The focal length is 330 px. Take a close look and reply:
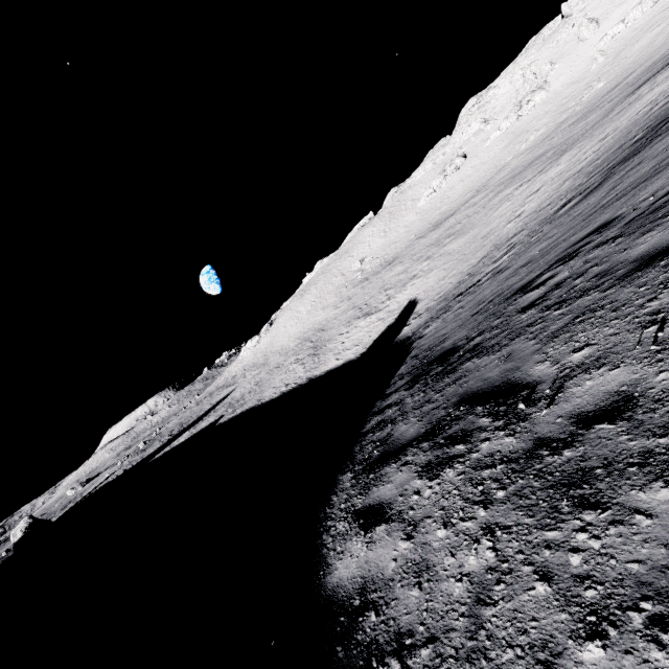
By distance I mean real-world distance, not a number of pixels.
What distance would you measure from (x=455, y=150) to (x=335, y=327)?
178 ft

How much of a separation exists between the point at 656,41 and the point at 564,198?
44.0 meters

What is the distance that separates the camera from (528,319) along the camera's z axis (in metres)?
5.50

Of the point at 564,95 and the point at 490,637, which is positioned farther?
the point at 564,95

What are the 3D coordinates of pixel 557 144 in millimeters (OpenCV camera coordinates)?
(23456, -19940, 35156)

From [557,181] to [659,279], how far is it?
2488 centimetres

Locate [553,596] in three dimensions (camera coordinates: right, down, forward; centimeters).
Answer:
(108, 130, 166)

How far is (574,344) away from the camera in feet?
11.6

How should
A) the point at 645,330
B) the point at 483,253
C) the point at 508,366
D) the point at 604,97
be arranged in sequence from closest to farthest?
the point at 645,330
the point at 508,366
the point at 483,253
the point at 604,97

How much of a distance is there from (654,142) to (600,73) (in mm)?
52876

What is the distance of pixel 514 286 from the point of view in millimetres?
8930

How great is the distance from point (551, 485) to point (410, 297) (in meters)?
34.4

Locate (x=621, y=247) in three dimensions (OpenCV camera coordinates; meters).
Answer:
(4.40, -1.34, 5.13)

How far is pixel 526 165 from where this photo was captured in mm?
39906

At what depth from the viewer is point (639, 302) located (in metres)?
3.32

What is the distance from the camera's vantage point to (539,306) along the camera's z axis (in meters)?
5.63

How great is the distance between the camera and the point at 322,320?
62.2 metres

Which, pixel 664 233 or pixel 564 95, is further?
pixel 564 95

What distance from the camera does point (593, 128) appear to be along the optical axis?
88.9 feet

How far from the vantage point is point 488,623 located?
1.76m

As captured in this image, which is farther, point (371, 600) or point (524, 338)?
point (524, 338)

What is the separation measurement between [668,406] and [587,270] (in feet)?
13.3

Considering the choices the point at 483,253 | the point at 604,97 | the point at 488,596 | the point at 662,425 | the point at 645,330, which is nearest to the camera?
the point at 488,596
